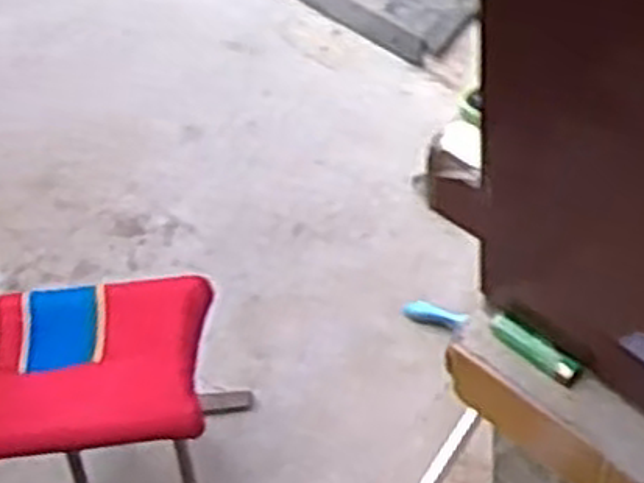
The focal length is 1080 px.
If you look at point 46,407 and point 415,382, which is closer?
point 46,407

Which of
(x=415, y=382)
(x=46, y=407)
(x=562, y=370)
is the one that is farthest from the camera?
(x=415, y=382)

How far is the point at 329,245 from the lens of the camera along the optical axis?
1828 mm

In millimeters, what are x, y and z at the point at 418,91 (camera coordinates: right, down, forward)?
(180, -275, 2037)

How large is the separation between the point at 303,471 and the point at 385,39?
0.90 metres

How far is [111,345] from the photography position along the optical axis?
1.41 meters

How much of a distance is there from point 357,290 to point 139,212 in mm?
424

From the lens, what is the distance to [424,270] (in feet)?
5.69

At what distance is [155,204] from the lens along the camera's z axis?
1932 mm

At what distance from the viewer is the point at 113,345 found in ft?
4.64

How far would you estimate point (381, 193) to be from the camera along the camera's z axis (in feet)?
6.29

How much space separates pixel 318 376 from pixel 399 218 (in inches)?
13.53

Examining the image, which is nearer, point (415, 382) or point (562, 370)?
point (562, 370)

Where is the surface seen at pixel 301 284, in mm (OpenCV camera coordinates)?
(-33, 72, 1813)

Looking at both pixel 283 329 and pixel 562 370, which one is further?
pixel 283 329

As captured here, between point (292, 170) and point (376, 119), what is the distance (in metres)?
0.18

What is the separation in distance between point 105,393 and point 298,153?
2.372 ft

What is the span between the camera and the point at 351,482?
1597mm

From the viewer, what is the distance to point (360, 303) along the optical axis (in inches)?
69.42

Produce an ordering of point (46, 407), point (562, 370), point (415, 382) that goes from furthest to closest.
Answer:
point (415, 382) → point (46, 407) → point (562, 370)

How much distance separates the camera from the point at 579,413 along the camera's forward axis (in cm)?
79.7

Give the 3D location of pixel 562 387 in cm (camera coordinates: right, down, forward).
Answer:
(18.3, 11.0, 80.9)

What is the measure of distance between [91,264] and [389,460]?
2.105 ft
